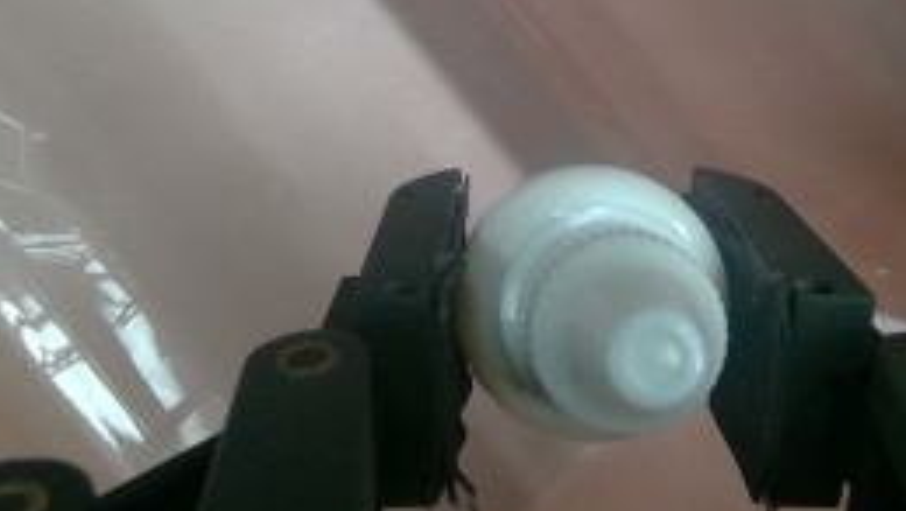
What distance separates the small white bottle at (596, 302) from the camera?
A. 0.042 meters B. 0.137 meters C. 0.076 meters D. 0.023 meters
C
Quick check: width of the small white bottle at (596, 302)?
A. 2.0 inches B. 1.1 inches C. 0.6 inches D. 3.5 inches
B
